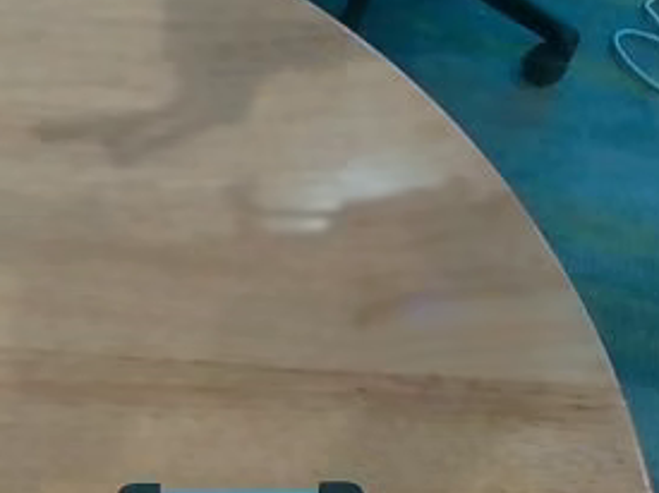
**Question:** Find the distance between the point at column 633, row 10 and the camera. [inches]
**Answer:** 58.0 in.

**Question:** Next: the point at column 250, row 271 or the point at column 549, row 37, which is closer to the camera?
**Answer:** The point at column 250, row 271.

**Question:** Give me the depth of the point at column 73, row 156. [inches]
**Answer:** 13.5 in.

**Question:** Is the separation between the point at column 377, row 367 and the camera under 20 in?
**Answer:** Yes.

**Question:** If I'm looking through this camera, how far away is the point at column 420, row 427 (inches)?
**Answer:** 12.0 in.

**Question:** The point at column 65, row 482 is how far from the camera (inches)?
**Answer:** 11.0 in.

